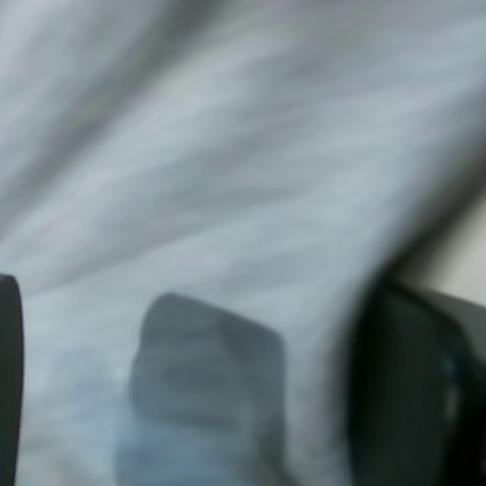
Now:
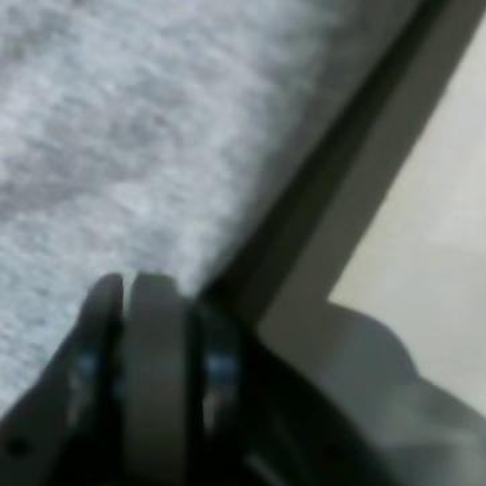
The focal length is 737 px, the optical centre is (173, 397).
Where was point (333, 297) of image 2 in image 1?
moved
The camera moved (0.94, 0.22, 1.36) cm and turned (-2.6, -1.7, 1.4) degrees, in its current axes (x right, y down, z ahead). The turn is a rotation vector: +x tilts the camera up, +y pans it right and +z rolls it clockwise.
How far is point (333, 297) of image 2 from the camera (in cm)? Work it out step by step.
Match in image 1: it moved, so can't triangulate
Depth ≈ 10.9 cm
